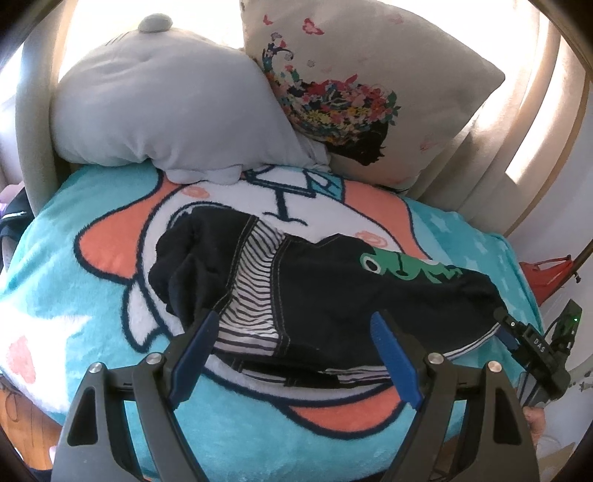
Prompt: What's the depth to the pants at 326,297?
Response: The pants at 326,297 appears at a camera distance of 0.196 meters.

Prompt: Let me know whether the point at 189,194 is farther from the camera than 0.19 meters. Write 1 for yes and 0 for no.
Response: 1

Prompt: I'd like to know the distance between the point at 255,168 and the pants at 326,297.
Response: The Euclidean distance from the point at 255,168 to the pants at 326,297 measures 0.230 meters.

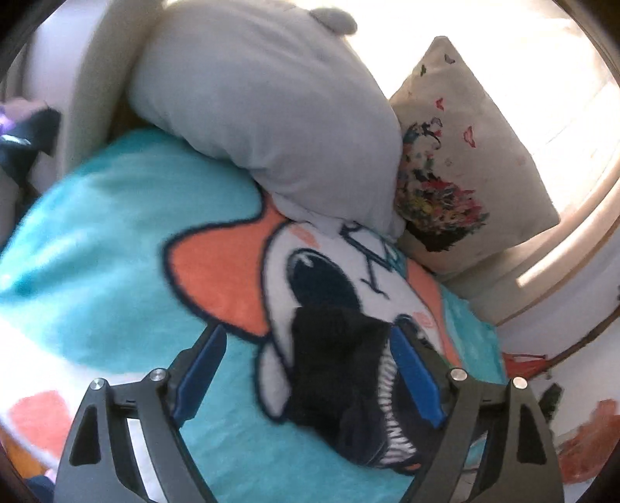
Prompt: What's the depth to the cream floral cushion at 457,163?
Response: The cream floral cushion at 457,163 appears at a camera distance of 0.253 meters.

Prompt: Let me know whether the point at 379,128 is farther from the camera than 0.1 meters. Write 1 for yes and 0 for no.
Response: 1

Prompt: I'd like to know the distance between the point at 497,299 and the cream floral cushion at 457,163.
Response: The Euclidean distance from the point at 497,299 to the cream floral cushion at 457,163 measures 0.601 meters.

